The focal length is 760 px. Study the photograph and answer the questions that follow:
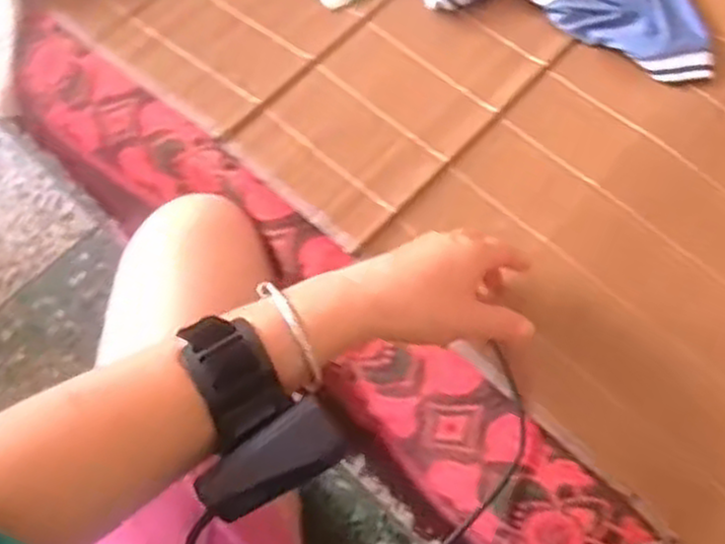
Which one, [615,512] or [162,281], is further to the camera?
[162,281]

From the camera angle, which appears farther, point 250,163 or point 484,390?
point 250,163

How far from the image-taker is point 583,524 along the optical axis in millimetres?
494

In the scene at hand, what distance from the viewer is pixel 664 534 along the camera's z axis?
48.1 centimetres

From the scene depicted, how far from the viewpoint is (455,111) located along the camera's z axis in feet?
2.024

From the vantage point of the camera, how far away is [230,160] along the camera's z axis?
2.025 feet

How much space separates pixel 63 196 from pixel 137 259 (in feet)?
1.947

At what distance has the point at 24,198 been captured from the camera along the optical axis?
1132 millimetres

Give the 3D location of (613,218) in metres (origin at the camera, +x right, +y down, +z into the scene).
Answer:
(0.197, -0.042, 0.573)

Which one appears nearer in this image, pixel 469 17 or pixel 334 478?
pixel 469 17

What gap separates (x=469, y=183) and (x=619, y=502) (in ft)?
0.833

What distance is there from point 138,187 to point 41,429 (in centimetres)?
35.6

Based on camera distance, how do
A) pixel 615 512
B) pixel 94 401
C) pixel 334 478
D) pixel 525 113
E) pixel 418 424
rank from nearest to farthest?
pixel 94 401 < pixel 615 512 < pixel 418 424 < pixel 525 113 < pixel 334 478

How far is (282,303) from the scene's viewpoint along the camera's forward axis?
0.408 metres

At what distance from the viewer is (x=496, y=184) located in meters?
0.587

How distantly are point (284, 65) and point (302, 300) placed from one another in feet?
1.034

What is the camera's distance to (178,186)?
25.87 inches

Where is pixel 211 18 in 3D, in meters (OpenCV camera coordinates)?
(-0.136, -0.232, 0.694)

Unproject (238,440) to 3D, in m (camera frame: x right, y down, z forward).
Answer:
(-0.058, 0.081, 0.394)

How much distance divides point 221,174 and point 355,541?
0.496m

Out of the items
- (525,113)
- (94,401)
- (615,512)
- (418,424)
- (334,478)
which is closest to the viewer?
(94,401)

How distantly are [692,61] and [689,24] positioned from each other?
3.3 cm

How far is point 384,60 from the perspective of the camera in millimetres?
647
